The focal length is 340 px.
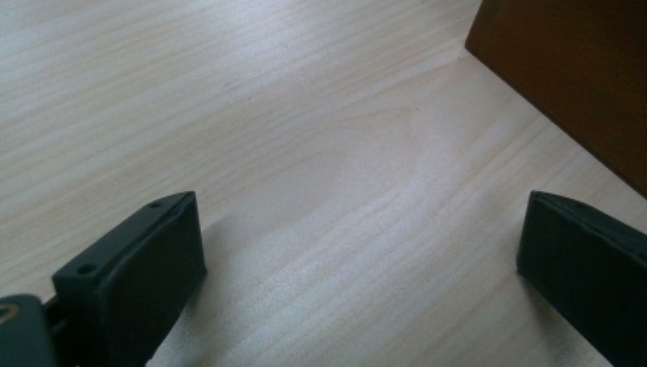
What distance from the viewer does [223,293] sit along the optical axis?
0.366 ft

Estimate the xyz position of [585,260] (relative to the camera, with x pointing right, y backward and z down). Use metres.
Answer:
(0.057, -0.073, 0.017)

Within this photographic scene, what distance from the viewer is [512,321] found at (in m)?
0.109

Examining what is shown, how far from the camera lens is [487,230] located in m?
0.122

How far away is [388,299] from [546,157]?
0.087 meters

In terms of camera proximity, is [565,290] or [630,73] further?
[630,73]

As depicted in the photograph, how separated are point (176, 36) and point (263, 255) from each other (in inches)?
4.25

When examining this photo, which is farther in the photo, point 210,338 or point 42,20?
point 42,20

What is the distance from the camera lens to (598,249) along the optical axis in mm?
70

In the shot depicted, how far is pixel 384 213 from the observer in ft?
0.408

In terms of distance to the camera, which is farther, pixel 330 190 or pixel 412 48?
pixel 412 48

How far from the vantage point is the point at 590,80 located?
0.123m

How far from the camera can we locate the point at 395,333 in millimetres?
107

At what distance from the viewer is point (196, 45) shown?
0.150 m

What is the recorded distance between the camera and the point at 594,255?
0.232 ft

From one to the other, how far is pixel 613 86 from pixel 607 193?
0.040 metres

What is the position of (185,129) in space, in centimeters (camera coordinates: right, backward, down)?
(-5.5, -13.5, -2.1)

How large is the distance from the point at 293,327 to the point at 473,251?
0.067m

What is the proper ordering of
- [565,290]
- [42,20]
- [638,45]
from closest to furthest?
[565,290] < [638,45] < [42,20]

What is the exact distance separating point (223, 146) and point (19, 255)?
0.076 metres

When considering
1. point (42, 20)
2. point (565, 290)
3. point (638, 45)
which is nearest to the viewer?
point (565, 290)

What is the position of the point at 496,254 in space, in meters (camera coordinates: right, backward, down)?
(0.061, -0.118, 0.025)

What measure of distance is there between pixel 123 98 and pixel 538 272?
0.158 meters
